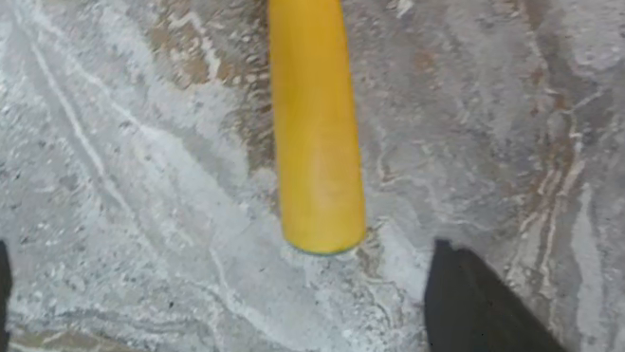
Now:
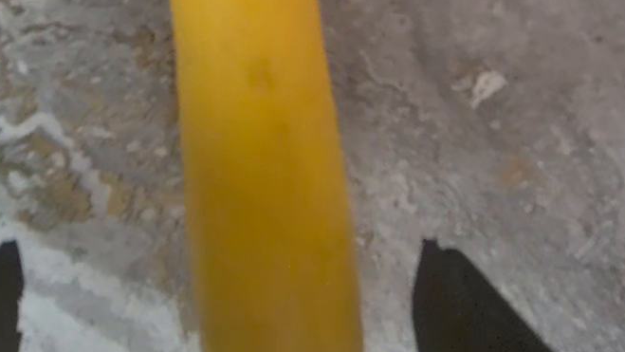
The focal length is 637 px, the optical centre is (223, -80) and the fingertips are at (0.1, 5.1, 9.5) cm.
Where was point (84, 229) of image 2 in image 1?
[203, 89]
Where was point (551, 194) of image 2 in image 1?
[443, 77]
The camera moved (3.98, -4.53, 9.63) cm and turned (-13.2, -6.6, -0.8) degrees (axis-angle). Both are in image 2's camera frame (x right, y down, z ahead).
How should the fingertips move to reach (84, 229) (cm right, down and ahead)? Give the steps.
In image 1: (203, 89)
Lens distortion: small
Corrected for the turn = (203, 89) rotated by (13.2, 6.6, 0.8) degrees = (275, -61)
Shift in y = -61 - 229 = -290 px
Pixels from centre = -61 - (-80) = 19 px
Depth = (focal length * move down - pixels from centre * move ahead) / shift = (637 * (-4.53) - 19 * 9.63) / (-290) = (-2885.61 - 182.97) / (-290) = -3068.58 / (-290) = 10.6 cm
Right of the camera ~ -2.3 cm
Down from the camera ~ 4.8 cm
From the fingertips = (right, down, depth) - fingertips = (-2.3, 4.8, 10.6) - (0.1, 5.1, 9.5) = (-2.4, -0.3, 1.1) cm
Between the fingers? maybe
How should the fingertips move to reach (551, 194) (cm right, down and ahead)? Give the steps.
In image 1: (443, 77)
Lens distortion: small
Corrected for the turn = (443, 77) rotated by (13.2, 6.6, 0.8) degrees = (520, -66)
Shift in y = -66 - 194 = -260 px
Pixels from centre = -66 - (-80) = 14 px
Depth = (focal length * move down - pixels from centre * move ahead) / shift = (637 * (-4.53) - 14 * 9.63) / (-260) = (-2885.61 - 134.82) / (-260) = -3020.43 / (-260) = 11.6 cm
Right of the camera ~ 6.0 cm
Down from the camera ~ 4.7 cm
From the fingertips = (right, down, depth) - fingertips = (6.0, 4.7, 11.6) - (0.1, 5.1, 9.5) = (5.9, -0.4, 2.1) cm
Between the fingers? no
